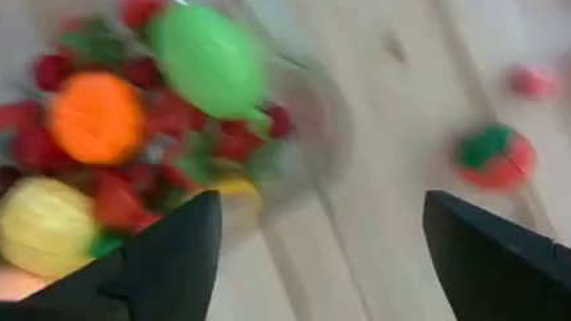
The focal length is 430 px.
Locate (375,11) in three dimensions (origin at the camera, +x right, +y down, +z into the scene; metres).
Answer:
(0.061, -0.101, 0.283)

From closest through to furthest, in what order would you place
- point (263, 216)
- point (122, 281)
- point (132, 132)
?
point (122, 281)
point (132, 132)
point (263, 216)

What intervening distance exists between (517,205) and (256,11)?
221 mm

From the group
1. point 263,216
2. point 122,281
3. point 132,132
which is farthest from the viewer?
point 263,216

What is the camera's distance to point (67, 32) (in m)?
0.25

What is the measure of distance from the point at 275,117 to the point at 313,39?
6.1 centimetres

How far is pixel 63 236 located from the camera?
0.23 metres

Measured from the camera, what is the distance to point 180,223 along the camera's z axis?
3.35 inches

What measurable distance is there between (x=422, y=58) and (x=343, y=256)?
0.14 metres

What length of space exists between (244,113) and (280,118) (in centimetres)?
4.0

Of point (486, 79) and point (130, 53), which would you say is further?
point (486, 79)

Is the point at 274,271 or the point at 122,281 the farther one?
the point at 274,271

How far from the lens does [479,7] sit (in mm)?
288

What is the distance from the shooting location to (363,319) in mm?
282

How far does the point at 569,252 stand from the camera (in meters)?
0.07

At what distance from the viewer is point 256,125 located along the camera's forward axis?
0.804ft

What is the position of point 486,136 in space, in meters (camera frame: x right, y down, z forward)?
(0.124, -0.015, 0.260)

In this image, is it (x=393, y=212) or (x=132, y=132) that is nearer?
(x=132, y=132)

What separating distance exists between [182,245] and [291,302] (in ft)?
0.72

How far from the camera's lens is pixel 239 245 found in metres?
0.28

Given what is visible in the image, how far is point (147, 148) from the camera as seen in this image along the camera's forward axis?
0.24m

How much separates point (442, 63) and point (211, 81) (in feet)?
0.53

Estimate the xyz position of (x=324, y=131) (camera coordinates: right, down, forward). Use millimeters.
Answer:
(26, -19, 281)
